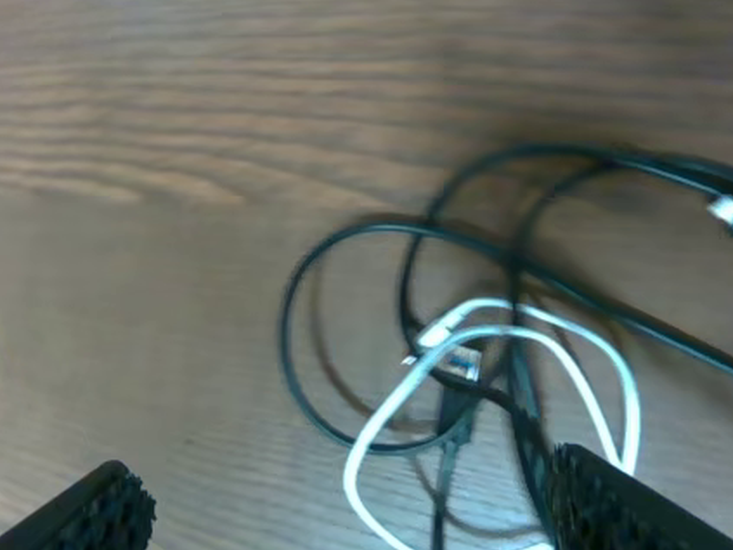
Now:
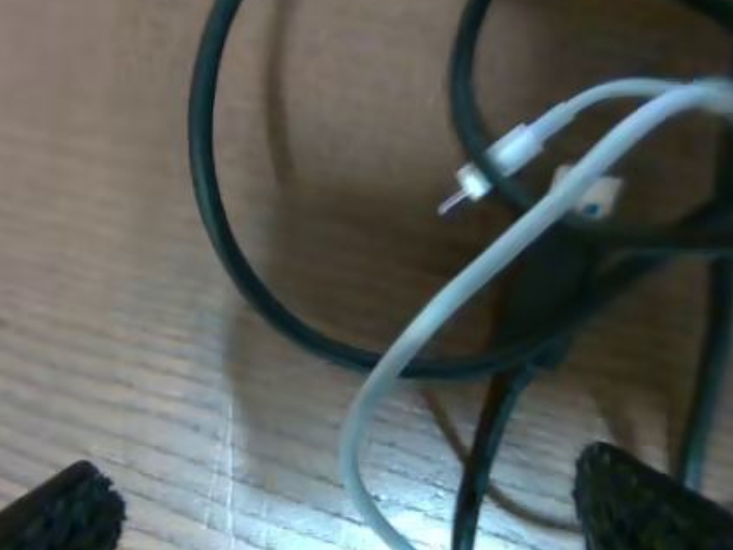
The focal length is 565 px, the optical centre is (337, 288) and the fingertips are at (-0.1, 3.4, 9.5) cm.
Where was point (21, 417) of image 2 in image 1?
[202, 493]
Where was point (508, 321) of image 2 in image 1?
[442, 425]
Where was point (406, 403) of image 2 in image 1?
[401, 469]
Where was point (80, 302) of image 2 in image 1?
[231, 429]
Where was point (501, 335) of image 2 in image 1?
[441, 430]
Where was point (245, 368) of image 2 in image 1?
[316, 457]
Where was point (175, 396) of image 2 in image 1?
[281, 475]
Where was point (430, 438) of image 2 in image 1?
[415, 487]
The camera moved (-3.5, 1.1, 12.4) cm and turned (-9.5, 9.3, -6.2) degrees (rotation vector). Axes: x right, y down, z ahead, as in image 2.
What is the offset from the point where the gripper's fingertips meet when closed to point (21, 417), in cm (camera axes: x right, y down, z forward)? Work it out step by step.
Same point in image 1: (202, 493)
Lens distortion: small
Corrected for the turn = (202, 493) rotated by (9.5, -9.3, 6.2) degrees = (92, 380)
Shift in x = 92 - 21 = 71 px
Pixels from centre = 92 - 337 = -245 px
Depth = (focal length * move right - pixels from centre * move ahead) / shift = (565 * (-3.5) - (-245) * 12.4) / 71 = (-1977.5 - (-3038)) / 71 = 1060.5 / 71 = 14.9 cm
Right of the camera = (x - centre x) * depth / focal length = (21 - 337) * 14.9 / 565 = -8.3 cm
Down from the camera = (y - centre y) * depth / focal length = (417 - 288) * 14.9 / 565 = 3.4 cm
From the fingertips = (right, down, depth) - fingertips = (-8.3, 3.4, 14.9) - (-0.1, 3.4, 9.5) = (-8.2, 0.0, 5.4) cm
Between the fingers? no
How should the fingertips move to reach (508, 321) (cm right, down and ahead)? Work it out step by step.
Same point in image 1: (442, 425)
Lens distortion: small
Corrected for the turn = (442, 425) rotated by (9.5, -9.3, 6.2) degrees = (338, 333)
Shift in x = 338 - 508 = -170 px
Pixels from centre = 338 - 337 = 1 px
Depth = (focal length * move right - pixels from centre * move ahead) / shift = (565 * (-3.5) - 1 * 12.4) / (-170) = (-1977.5 - 12.4) / (-170) = -1989.9 / (-170) = 11.7 cm
Right of the camera = (x - centre x) * depth / focal length = (508 - 337) * 11.7 / 565 = 3.5 cm
Down from the camera = (y - centre y) * depth / focal length = (321 - 288) * 11.7 / 565 = 0.7 cm
From the fingertips = (right, down, depth) - fingertips = (3.5, 0.7, 11.7) - (-0.1, 3.4, 9.5) = (3.6, -2.7, 2.2) cm
Between the fingers? no
